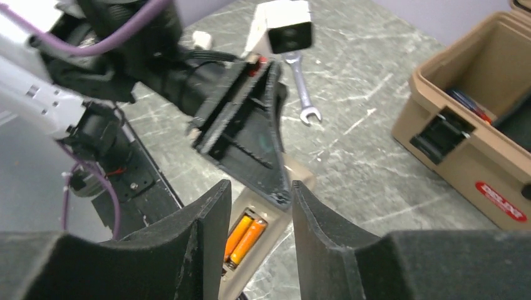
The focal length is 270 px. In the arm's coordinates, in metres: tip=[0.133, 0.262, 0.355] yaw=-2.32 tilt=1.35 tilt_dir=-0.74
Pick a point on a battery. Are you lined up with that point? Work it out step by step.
Battery: pixel (257, 228)
Where the gripper would land if it went straight down: (283, 254)
Error right in the image ≈ -0.012 m
Error up in the image ≈ -0.008 m (measured parallel to the ground, though from here the point appears above the landing spot)
Image right, in the arm's axes = (cos(yaw), sin(yaw)) = (cos(-2.32), sin(-2.32)) = (-0.681, -0.732)
Image up, in the arm's axes = (-sin(yaw), cos(yaw)) = (0.732, -0.681)
Move = error right * image right + error up * image up = -0.012 * (-0.681, -0.732) + (-0.008) * (0.732, -0.681) = (0.002, 0.014) m
Goal = tip + move = (0.133, 0.262) + (0.002, 0.014) = (0.135, 0.276) m
Distance to move = sqrt(0.002^2 + 0.014^2) = 0.014 m
Lined up (within 0.02 m)? 0.014 < 0.02, so yes
